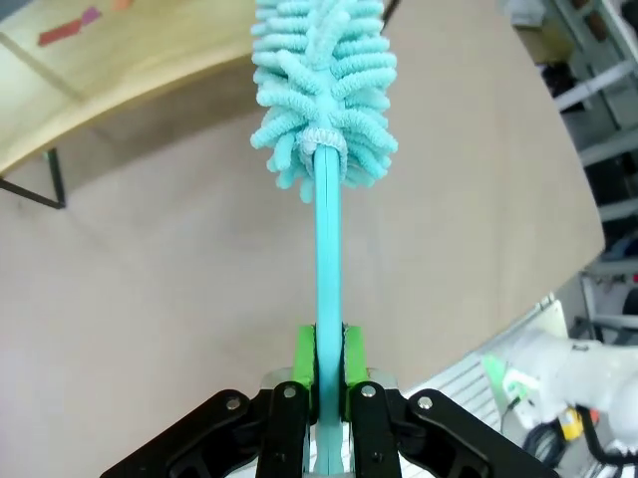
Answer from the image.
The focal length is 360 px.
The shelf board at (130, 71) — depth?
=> around 25.6 centimeters
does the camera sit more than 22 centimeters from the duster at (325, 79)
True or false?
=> false
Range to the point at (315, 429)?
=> around 12.3 centimeters
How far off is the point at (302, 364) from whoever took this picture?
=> around 12.0 centimeters
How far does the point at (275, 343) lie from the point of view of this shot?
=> around 42.1 centimeters
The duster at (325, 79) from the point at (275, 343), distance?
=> around 34.9 centimeters
